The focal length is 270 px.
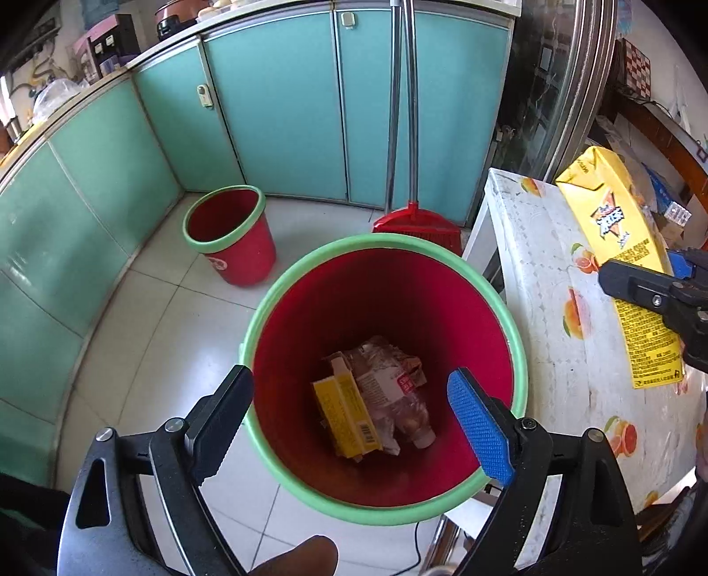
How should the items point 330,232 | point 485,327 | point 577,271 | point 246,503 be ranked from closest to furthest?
point 485,327 → point 577,271 → point 246,503 → point 330,232

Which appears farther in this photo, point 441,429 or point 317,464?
point 441,429

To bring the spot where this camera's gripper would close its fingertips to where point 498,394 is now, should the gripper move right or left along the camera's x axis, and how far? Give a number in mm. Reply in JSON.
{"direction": "right", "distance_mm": 136}

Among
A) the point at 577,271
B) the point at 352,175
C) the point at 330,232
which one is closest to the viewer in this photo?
the point at 577,271

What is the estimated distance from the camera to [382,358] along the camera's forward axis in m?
0.339

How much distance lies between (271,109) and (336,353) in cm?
74.8

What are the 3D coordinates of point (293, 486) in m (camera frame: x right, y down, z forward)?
(-0.037, 0.132, 0.148)

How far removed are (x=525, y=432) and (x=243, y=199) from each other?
0.831 m

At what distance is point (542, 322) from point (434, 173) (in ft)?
2.075

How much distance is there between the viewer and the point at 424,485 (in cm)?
18.5

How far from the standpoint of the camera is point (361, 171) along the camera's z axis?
0.808 meters

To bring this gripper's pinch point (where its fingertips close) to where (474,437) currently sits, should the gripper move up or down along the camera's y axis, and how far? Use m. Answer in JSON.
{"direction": "down", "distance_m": 0.019}

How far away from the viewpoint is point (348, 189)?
0.892 meters

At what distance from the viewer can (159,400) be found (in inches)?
24.72

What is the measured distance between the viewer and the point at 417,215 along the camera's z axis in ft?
2.246

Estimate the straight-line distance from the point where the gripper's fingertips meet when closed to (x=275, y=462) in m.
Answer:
0.105

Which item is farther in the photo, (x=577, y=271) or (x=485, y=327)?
(x=577, y=271)

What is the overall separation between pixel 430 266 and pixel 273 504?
0.645 metres

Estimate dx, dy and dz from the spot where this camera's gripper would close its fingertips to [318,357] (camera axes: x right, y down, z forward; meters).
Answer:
(-0.038, 0.050, 0.209)

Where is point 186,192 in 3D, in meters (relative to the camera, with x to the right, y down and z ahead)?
(-0.810, -0.496, 1.119)

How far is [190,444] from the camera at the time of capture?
2.39 inches

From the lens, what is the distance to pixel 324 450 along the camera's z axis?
0.300 m

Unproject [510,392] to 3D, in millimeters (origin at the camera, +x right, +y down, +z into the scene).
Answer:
(135, 84, 187)

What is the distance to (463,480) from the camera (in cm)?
14.6

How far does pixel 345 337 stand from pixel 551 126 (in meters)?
0.531

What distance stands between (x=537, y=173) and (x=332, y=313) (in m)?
0.488

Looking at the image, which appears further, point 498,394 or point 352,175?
point 352,175
